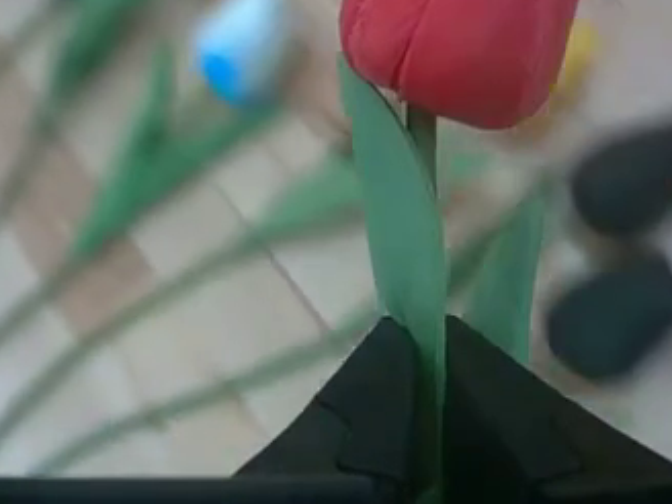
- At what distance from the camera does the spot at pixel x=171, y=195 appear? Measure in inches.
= 11.2
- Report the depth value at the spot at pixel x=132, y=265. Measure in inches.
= 11.2
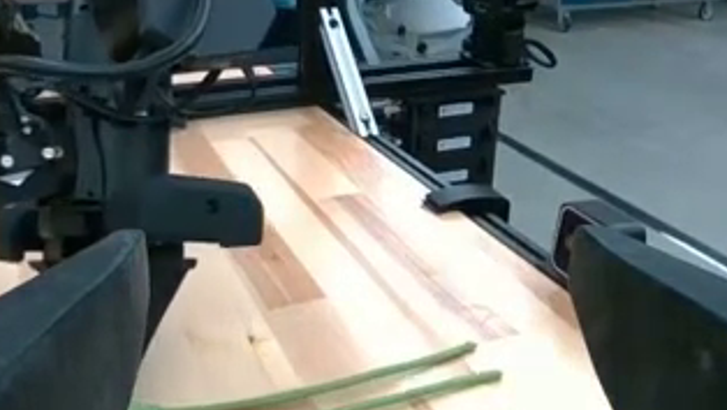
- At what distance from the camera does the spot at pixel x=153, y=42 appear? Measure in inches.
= 12.6
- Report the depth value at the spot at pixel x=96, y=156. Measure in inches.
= 13.4
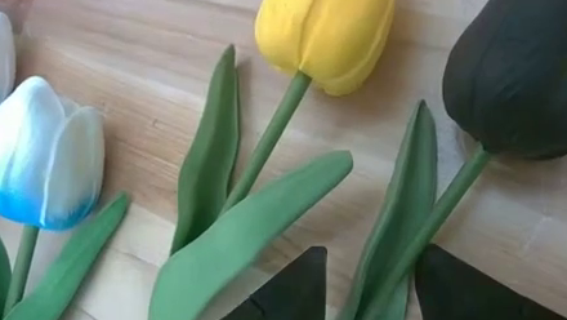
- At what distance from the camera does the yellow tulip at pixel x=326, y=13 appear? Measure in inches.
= 3.8
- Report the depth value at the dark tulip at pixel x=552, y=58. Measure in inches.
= 2.6
